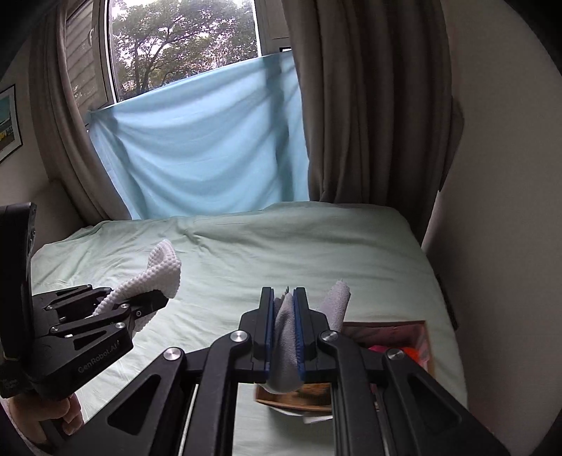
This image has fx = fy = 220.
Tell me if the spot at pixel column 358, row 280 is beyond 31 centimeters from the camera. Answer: yes
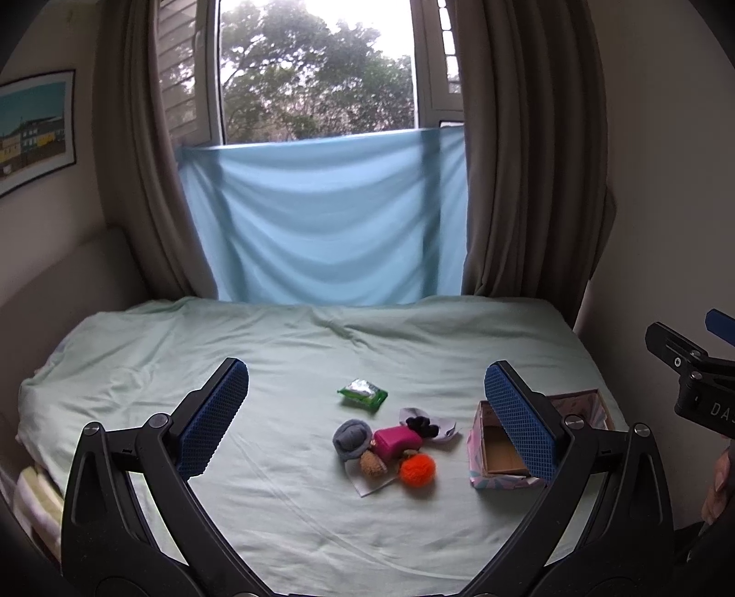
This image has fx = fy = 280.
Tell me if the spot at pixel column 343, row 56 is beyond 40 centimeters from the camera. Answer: yes
